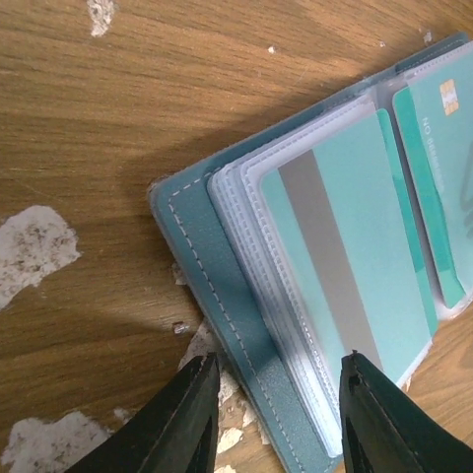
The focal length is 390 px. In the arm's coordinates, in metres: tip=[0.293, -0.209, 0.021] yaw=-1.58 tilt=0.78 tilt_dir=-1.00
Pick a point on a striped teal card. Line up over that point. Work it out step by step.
Striped teal card: pixel (337, 202)
Spot straight below the gripper: (264, 372)
Error right in the image ~ 0.018 m
Error up in the image ~ 0.043 m
Image right, in the arm's axes = (cos(yaw), sin(yaw)) = (cos(-1.58), sin(-1.58)) = (-0.009, -1.000)
Image up, in the arm's axes = (-sin(yaw), cos(yaw)) = (1.000, -0.009)
Move = error right * image right + error up * image up = 0.018 * (-0.009, -1.000) + 0.043 * (1.000, -0.009) = (0.043, -0.018) m
New position = tip + move = (0.293, -0.209) + (0.043, -0.018) = (0.336, -0.227) m
Length of the move = sqrt(0.043**2 + (-0.018)**2) = 0.047 m
Lined up already (within 0.02 m)? 0.047 >= 0.02, so no
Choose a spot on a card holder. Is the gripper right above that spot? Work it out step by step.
Card holder: pixel (183, 211)
Spot straight below the gripper: (264, 372)
Error right in the image ~ -0.021 m
Error up in the image ~ 0.041 m
Image right, in the arm's axes = (cos(yaw), sin(yaw)) = (cos(-1.58), sin(-1.58)) = (-0.009, -1.000)
Image up, in the arm's axes = (-sin(yaw), cos(yaw)) = (1.000, -0.009)
Move = error right * image right + error up * image up = -0.021 * (-0.009, -1.000) + 0.041 * (1.000, -0.009) = (0.041, 0.021) m
New position = tip + move = (0.293, -0.209) + (0.041, 0.021) = (0.334, -0.188) m
Length of the move = sqrt(0.041**2 + 0.021**2) = 0.046 m
Lined up (within 0.02 m)? 0.046 >= 0.02, so no
